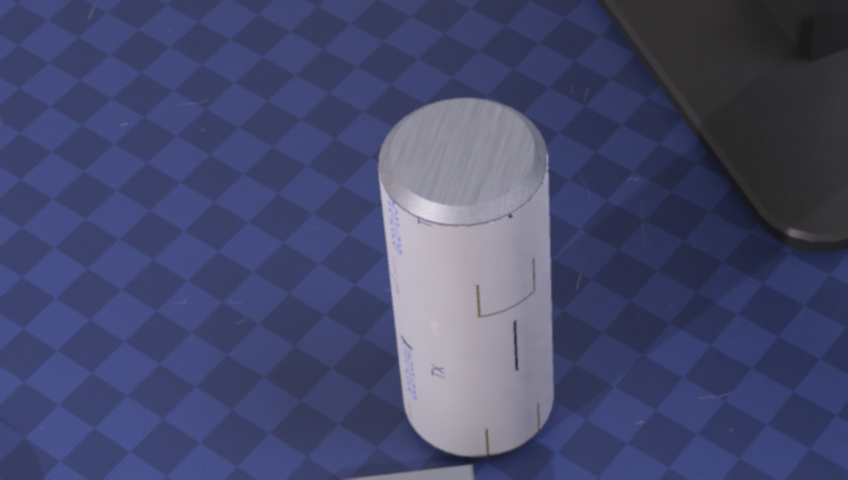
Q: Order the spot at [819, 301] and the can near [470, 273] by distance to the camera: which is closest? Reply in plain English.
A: The can near [470, 273] sits closer.
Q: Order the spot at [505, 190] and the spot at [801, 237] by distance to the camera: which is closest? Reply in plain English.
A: The spot at [505, 190] sits closer.
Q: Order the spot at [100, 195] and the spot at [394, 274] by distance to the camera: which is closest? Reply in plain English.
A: The spot at [394, 274] sits closer.
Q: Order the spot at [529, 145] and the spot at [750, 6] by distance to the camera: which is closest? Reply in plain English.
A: The spot at [529, 145] sits closer.
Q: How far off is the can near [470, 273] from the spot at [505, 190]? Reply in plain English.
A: It comes to 3.2cm.
